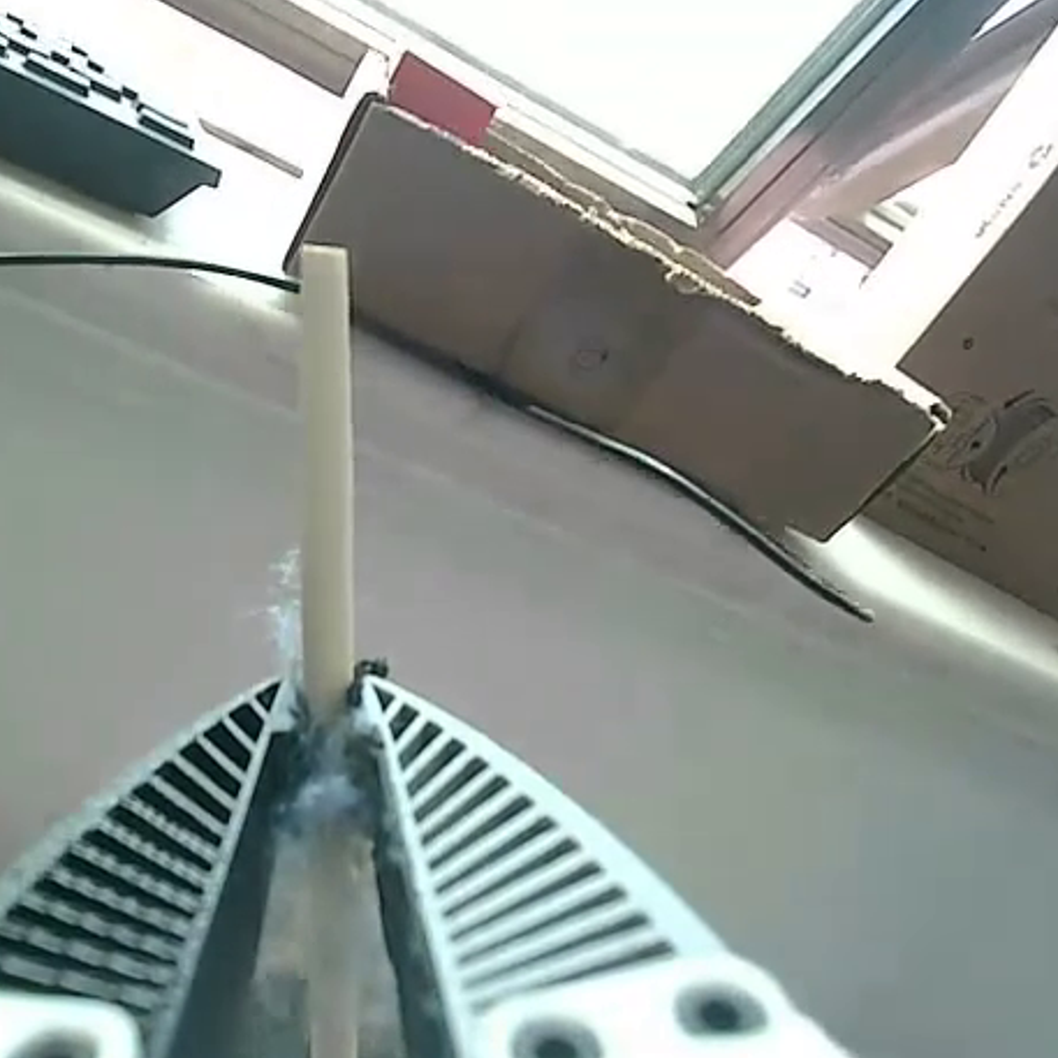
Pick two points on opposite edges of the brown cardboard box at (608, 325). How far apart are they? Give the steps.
Real size: about 17.9 cm
Opposite edges: (326, 182), (895, 471)
Size in the image = sqrt((895 - 326)^2 + (471 - 182)^2) = 638 px
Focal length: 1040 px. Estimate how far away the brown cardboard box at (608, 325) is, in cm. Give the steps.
Distance from the camera = focal length * real size / size in the image = 1040 * 17.9 / 638 = 29.2 cm
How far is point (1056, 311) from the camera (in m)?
0.366
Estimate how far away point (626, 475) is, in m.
0.299
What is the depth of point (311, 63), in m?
0.600
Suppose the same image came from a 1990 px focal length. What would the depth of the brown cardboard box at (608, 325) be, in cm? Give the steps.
Distance from the camera = focal length * real size / size in the image = 1990 * 17.9 / 638 = 55.8 cm
